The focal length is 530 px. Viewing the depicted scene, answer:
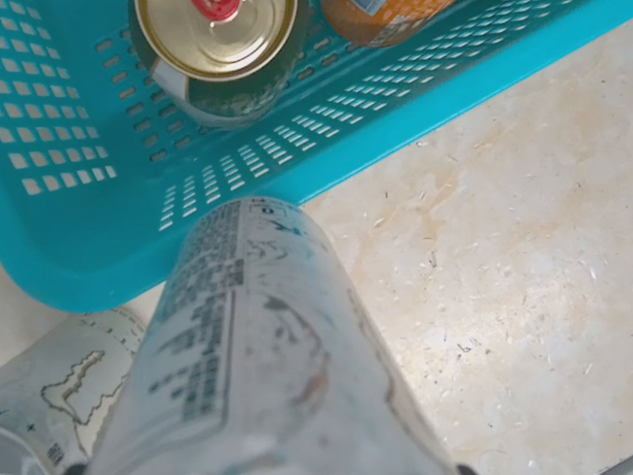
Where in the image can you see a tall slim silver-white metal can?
(257, 373)

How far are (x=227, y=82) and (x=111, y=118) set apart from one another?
0.125m

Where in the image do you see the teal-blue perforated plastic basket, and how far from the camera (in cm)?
(66, 266), 18.1 cm

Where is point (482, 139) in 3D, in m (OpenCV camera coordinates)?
(0.090, -0.052, 0.305)

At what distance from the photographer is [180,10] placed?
0.546 feet

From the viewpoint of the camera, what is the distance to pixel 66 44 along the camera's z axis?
0.852ft

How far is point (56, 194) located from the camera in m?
0.203

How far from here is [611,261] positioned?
0.325 m

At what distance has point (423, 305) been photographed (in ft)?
1.018

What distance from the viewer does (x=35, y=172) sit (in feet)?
0.643

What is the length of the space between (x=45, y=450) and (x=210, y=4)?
0.449 ft

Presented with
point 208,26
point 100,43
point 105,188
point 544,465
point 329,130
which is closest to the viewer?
point 208,26

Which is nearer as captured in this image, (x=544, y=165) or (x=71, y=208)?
(x=71, y=208)

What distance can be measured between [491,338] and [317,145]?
6.93 inches

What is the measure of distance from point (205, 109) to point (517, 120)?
0.624 ft

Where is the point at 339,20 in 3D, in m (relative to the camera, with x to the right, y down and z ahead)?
(0.011, -0.102, 0.260)

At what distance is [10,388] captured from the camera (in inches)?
6.37

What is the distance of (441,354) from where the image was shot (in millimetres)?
315

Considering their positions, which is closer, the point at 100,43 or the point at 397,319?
the point at 100,43
